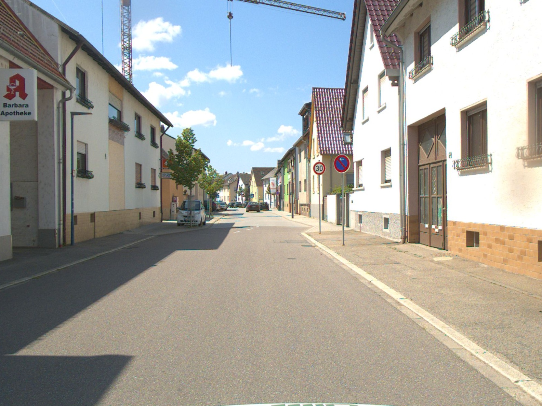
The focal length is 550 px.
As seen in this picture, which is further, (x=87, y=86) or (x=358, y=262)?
(x=87, y=86)

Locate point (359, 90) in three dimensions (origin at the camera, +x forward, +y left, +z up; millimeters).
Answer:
(25358, -4109, 4960)

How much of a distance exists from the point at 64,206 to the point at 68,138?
2.34 m

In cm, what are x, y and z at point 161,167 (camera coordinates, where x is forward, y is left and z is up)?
(3977, 780, 241)

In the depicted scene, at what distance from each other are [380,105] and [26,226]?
44.5 ft

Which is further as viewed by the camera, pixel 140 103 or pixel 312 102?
pixel 312 102

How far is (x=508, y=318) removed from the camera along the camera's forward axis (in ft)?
22.9

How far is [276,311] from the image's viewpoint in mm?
7660

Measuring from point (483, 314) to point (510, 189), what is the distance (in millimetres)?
4222

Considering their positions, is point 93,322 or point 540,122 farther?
point 540,122

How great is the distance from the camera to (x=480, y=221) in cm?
1217

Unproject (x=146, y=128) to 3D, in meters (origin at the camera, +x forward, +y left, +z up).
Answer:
(34.72, 7.75, 4.42)

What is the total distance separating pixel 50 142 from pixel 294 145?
132 ft

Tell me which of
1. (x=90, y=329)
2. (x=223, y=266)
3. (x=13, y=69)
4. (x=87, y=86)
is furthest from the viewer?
(x=87, y=86)

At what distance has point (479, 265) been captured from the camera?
39.0ft

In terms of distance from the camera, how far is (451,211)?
13896mm

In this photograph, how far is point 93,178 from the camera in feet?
74.3

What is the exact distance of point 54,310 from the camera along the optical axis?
8.09 m

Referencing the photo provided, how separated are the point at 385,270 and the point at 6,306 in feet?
24.1

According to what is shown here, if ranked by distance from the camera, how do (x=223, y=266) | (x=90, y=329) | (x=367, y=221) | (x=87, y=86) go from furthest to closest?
1. (x=367, y=221)
2. (x=87, y=86)
3. (x=223, y=266)
4. (x=90, y=329)

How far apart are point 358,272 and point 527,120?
4499 millimetres

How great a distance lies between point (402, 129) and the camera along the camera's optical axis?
17.8 m

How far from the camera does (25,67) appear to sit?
15289 mm
